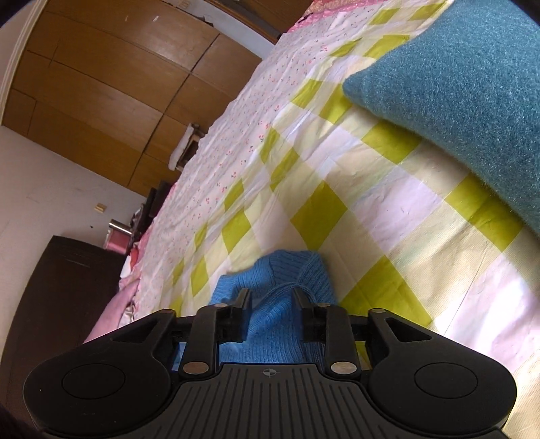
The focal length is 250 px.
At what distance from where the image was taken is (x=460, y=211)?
0.13 meters

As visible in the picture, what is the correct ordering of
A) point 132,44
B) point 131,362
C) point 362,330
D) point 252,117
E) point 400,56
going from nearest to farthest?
point 131,362
point 362,330
point 400,56
point 252,117
point 132,44

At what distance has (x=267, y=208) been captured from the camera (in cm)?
31.1

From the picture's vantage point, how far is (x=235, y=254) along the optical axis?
0.34 m

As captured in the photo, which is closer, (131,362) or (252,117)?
(131,362)

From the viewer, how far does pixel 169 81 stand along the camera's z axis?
5.507ft

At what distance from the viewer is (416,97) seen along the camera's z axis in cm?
11.8

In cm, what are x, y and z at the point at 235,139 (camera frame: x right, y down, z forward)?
(-9.2, -24.6, 62.5)

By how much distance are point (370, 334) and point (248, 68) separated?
2.21 meters

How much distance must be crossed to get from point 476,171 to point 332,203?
0.13 metres

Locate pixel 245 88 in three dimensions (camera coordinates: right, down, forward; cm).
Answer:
(-9.2, -53.9, 83.1)

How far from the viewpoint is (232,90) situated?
6.083 ft

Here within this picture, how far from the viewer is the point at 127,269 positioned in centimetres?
130.3

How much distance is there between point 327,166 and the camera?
0.24m

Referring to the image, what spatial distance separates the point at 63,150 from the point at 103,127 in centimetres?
54.3

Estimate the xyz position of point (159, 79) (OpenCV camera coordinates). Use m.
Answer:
(-0.914, -1.259, 1.643)

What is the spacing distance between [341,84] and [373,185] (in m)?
0.18

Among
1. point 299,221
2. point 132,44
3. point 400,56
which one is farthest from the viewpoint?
point 132,44

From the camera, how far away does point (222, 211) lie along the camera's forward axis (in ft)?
1.48

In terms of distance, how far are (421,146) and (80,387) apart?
0.773 feet

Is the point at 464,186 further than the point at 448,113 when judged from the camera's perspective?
Yes

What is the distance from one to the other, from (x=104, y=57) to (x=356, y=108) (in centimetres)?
227.3

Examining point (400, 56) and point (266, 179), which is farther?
point (266, 179)
